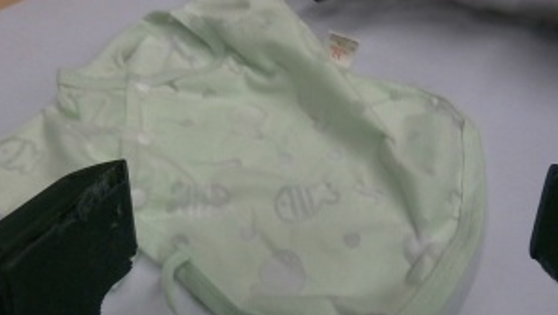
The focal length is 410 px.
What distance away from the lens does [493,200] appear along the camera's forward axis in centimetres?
20.9

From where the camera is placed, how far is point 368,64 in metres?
0.29

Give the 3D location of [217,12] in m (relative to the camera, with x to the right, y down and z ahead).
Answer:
(-0.044, -0.104, 0.292)

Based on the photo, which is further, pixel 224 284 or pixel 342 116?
pixel 342 116

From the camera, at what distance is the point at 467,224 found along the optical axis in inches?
7.80

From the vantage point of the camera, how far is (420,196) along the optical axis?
20.4cm

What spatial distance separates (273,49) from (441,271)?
16.7 cm

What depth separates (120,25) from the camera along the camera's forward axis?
33.2 cm

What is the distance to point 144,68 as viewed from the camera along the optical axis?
0.958ft

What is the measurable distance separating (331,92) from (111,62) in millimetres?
166

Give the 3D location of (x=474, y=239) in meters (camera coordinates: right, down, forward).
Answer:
(0.096, 0.040, 0.193)

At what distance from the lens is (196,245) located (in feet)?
0.65

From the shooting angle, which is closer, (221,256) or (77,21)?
(221,256)

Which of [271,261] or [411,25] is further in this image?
[411,25]

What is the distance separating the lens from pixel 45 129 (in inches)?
10.01

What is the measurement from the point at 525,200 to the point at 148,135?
215 millimetres

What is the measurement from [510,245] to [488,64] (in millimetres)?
149

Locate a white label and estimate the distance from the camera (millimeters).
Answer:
(342, 47), 296 millimeters
